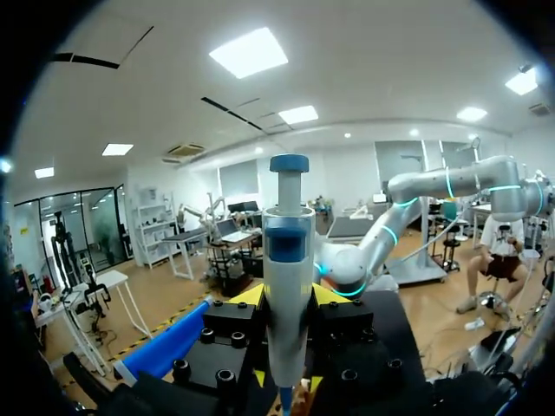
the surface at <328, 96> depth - 7ft
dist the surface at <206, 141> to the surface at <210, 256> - 8ft
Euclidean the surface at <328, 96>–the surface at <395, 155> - 11ft
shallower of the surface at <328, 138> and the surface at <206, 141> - the surface at <206, 141>
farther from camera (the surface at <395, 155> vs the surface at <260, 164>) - the surface at <260, 164>
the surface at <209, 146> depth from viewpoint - 13ft
